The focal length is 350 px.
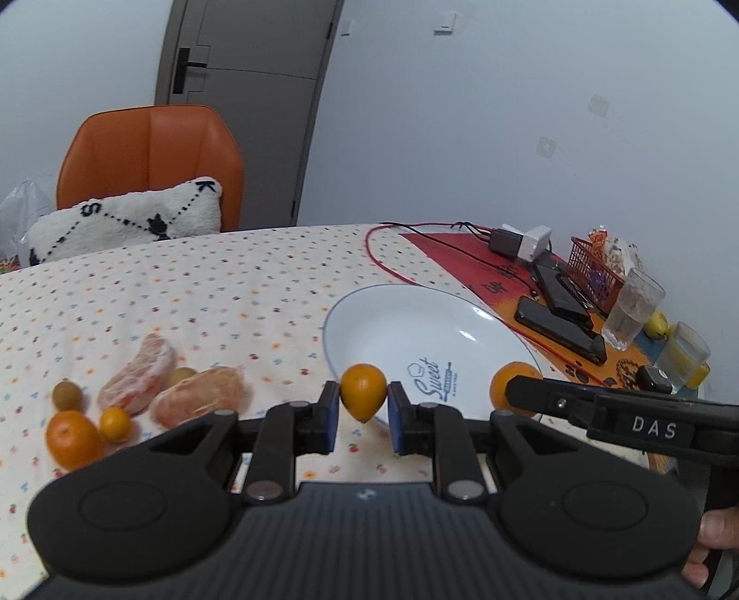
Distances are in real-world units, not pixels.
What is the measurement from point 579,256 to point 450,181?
560mm

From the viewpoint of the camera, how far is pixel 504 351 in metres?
0.330

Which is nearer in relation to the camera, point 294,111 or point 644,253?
point 644,253

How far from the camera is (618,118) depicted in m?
0.572

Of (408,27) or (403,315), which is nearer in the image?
(403,315)

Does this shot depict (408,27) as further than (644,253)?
Yes

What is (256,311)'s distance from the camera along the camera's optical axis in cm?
33.6

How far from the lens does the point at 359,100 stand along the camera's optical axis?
4.508 ft

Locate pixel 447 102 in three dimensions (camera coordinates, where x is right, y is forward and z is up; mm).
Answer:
(281, 1002, 705)

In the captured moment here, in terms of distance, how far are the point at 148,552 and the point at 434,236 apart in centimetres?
64.5

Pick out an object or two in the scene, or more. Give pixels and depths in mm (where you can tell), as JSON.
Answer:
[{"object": "white plate", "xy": [416, 323], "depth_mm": 357}, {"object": "small pointed orange fruit", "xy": [364, 391], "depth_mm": 146}, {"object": "small kumquat", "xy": [116, 423], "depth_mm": 175}, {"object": "counter", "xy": [208, 286], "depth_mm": 351}, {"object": "brownish round fruit", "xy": [68, 395]}, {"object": "red cable", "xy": [384, 268]}]

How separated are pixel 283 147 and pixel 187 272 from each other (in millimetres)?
1629

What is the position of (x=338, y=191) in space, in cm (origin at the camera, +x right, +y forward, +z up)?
(-13.4, 163.8, 58.1)

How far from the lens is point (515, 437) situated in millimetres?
80

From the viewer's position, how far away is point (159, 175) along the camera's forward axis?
69.5 centimetres

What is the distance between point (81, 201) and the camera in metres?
0.528

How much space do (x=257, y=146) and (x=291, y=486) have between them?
1905 mm

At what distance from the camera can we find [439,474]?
67 millimetres
